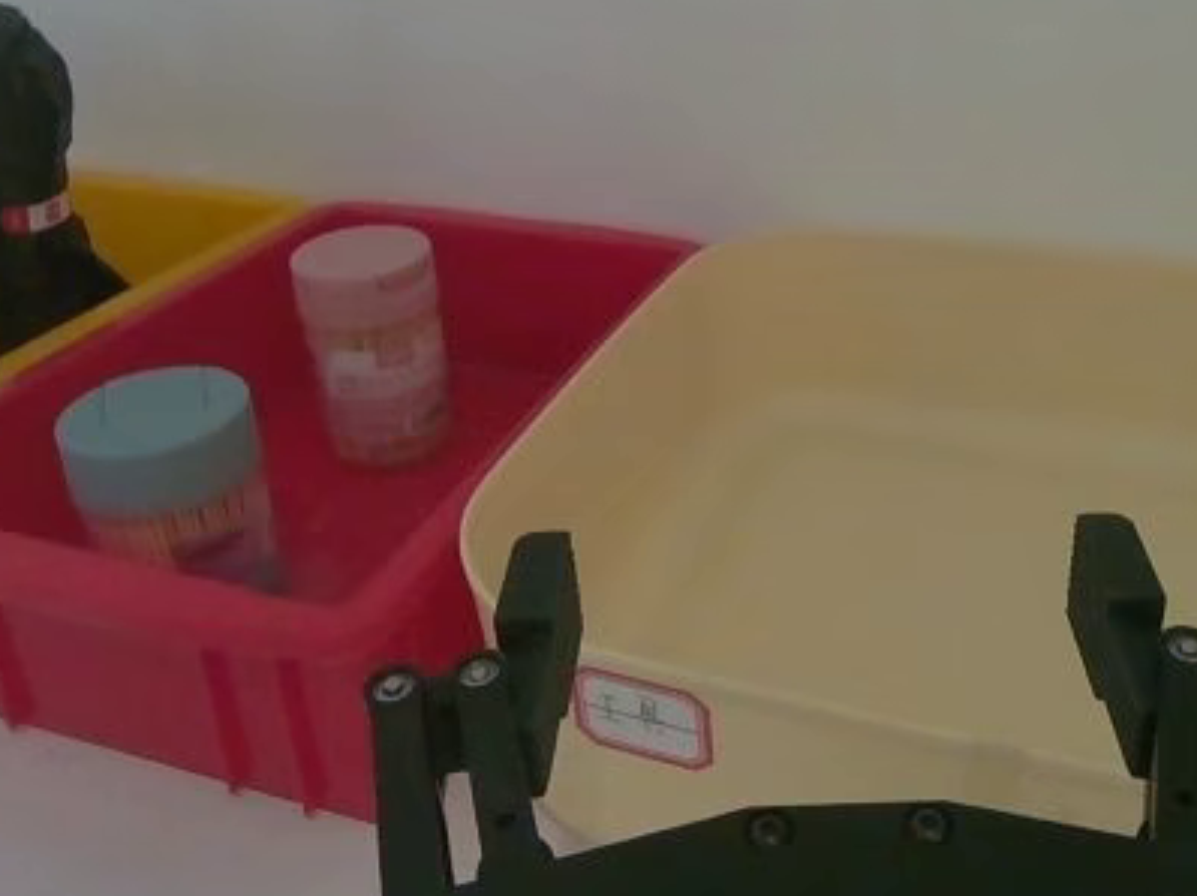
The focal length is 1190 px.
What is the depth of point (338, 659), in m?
0.263
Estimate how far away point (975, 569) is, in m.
0.396
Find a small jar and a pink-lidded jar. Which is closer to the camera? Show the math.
Small jar: at (160, 455), depth ≈ 30.8 cm
Pink-lidded jar: at (362, 278), depth ≈ 41.2 cm
Comparison: 30.8 < 41.2
Closer to the camera: small jar
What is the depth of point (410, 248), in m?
0.431
